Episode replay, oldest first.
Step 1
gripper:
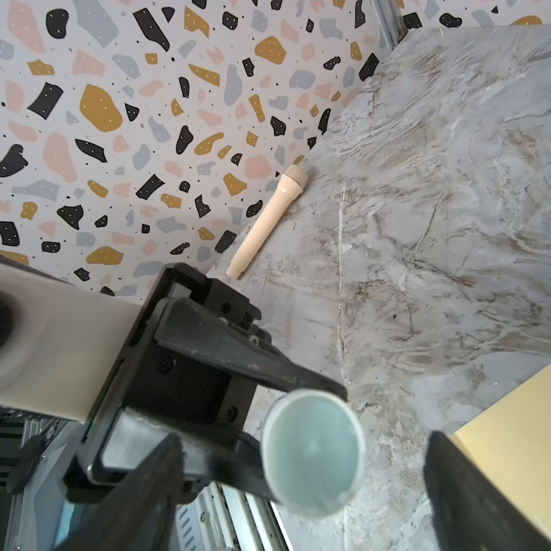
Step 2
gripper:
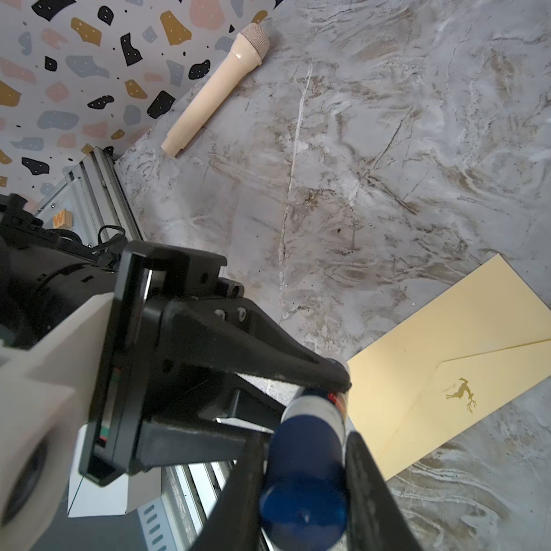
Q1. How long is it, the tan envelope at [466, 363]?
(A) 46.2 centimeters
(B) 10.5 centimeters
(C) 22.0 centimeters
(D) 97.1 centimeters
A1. C

